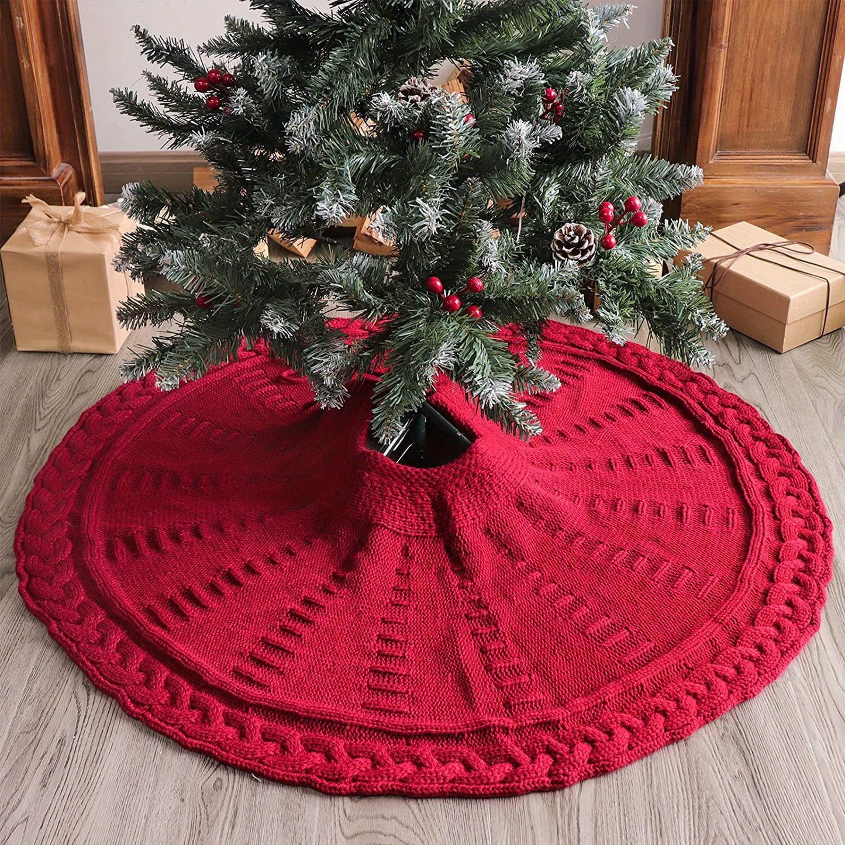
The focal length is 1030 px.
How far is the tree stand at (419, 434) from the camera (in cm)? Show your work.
Opposite edges: (441, 414), (395, 462)
Physical span ≈ 10.4 cm
Span in the image = √((441 − 395)² + (462 − 414)²) = 66 px
Depth = focal length × physical span / span in the image = 1030 × 10.4 / 66 = 162.3 cm
